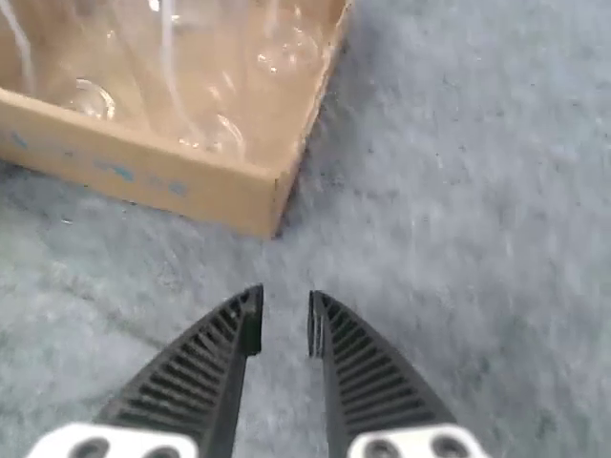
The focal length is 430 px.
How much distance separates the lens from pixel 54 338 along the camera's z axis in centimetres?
17.9

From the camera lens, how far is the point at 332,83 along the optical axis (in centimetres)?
26.9

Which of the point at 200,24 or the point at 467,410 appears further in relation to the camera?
the point at 200,24

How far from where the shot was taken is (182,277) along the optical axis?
0.650 feet

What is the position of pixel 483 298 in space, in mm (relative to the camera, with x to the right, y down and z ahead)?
(81, 33, 206)

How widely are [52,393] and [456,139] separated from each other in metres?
0.24

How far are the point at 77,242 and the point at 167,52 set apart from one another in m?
0.13

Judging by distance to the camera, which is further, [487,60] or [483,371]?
[487,60]

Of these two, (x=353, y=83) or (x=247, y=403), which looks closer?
(x=247, y=403)

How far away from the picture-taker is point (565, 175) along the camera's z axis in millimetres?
246

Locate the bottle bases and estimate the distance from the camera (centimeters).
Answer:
(220, 134), 24.1 centimeters

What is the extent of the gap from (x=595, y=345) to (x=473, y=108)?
0.15m

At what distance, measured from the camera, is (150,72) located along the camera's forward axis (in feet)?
0.84

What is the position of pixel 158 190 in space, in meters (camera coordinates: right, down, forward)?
(-0.068, -0.017, 0.188)

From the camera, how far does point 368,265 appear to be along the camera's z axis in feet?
0.69

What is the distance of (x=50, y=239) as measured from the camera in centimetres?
20.2

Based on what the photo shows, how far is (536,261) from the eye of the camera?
0.22 m

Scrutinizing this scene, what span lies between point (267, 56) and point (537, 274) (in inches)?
7.84
